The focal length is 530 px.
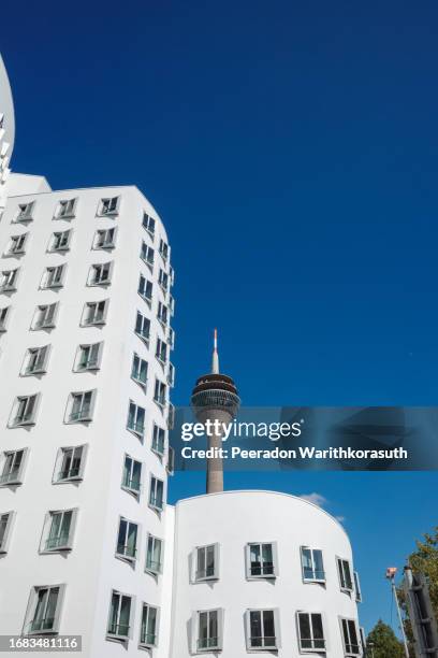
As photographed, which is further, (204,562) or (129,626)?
(204,562)

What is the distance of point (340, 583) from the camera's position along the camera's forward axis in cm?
3669

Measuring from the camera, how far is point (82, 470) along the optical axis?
30.7 metres

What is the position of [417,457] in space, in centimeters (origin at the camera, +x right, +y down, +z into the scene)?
(1662, 1077, 4425)

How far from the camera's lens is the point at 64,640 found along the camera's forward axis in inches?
1001

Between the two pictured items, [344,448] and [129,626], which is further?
[344,448]

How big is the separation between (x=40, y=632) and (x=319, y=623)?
687 inches

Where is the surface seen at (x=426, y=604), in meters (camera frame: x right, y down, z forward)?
(4.13, 5.47, 10.48)

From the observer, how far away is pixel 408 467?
145 feet

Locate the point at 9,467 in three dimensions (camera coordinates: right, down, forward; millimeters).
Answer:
(-12649, 8314, 31781)

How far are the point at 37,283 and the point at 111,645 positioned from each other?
84.6ft

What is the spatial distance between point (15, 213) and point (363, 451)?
37433 mm

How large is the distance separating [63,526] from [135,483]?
5.40m

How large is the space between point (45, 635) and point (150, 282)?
1015 inches

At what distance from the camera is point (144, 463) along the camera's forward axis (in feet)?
113

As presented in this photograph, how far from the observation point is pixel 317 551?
36562mm

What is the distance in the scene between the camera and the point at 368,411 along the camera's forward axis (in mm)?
47969

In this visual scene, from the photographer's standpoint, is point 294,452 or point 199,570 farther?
point 294,452

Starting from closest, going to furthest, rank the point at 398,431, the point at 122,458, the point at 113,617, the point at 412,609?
1. the point at 412,609
2. the point at 113,617
3. the point at 122,458
4. the point at 398,431

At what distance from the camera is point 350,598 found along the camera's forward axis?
37.2 m

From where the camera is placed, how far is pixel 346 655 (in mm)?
33438

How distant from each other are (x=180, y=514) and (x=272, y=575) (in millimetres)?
7842

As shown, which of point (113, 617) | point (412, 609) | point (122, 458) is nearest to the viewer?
point (412, 609)
